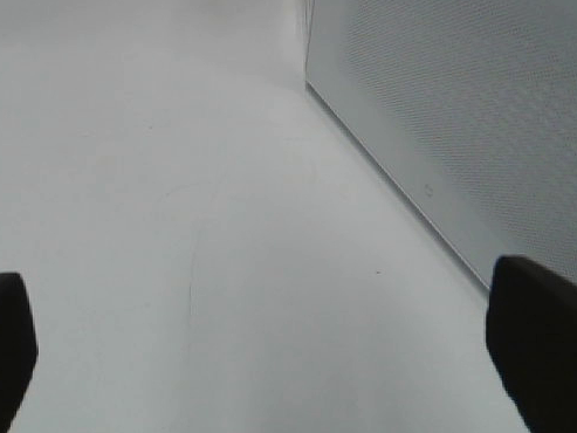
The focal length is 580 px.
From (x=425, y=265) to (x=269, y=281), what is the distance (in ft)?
0.382

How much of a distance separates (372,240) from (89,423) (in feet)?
0.759

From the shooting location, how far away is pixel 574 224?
0.325 meters

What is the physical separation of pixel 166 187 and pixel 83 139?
0.295ft

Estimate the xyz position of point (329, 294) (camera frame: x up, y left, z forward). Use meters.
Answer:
(-0.055, -0.029, 0.413)

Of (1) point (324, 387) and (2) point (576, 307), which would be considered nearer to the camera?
(2) point (576, 307)

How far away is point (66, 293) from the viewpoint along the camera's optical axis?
396mm

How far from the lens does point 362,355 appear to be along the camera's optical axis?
15.31 inches

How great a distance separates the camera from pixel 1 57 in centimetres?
53.4

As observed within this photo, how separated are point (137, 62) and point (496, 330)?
1.616 ft

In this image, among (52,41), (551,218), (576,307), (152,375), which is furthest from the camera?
(52,41)

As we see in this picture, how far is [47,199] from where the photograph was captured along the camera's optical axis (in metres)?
0.441

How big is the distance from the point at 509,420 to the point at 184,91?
0.369m

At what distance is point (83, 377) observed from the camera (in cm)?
36.3

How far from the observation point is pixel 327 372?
14.94 inches

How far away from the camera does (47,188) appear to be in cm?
44.6

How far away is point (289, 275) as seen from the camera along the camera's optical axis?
419mm

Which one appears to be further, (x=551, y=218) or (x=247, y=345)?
(x=247, y=345)

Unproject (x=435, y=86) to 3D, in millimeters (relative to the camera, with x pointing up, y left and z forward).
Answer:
(85, -96, 378)

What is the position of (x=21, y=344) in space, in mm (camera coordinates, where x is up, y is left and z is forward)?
(-25, 53, 114)

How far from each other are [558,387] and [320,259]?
32.7 cm

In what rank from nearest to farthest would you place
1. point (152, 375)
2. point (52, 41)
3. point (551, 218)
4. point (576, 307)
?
point (576, 307)
point (551, 218)
point (152, 375)
point (52, 41)

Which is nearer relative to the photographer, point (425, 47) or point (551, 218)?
point (551, 218)
